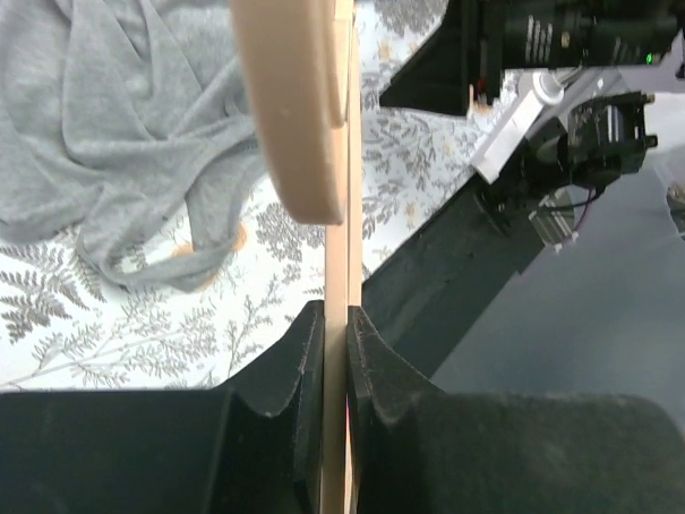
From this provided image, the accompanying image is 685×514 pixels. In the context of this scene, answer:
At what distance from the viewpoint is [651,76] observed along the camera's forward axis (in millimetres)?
679

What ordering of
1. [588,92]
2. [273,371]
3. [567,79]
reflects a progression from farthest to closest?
[588,92] > [567,79] > [273,371]

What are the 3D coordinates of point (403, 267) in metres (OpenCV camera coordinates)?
(0.065, 0.011, 0.472)

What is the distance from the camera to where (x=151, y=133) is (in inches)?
13.89

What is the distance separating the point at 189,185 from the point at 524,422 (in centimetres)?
36.6

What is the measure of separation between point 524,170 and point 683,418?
1.879 feet

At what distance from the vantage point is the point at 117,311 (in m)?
0.344

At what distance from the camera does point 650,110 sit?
43.4 cm

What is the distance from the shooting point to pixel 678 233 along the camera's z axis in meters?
0.727

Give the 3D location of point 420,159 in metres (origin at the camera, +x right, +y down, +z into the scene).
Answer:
(0.088, -0.111, 0.503)

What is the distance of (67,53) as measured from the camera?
1.007 ft

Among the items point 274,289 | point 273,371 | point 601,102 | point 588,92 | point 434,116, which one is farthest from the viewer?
point 588,92

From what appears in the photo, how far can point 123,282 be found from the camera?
334 mm

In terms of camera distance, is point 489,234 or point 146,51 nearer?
point 146,51

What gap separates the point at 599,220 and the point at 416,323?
1.180 ft

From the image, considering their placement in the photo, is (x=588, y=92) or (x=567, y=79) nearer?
(x=567, y=79)

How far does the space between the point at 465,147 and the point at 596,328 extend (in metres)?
0.307

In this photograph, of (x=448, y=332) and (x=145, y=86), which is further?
(x=448, y=332)

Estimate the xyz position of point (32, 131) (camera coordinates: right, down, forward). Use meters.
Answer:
(-0.229, -0.092, 0.322)

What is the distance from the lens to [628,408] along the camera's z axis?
0.033m

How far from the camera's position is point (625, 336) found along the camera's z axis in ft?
2.053

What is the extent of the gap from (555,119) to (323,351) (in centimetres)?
60.7

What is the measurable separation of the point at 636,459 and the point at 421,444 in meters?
0.016
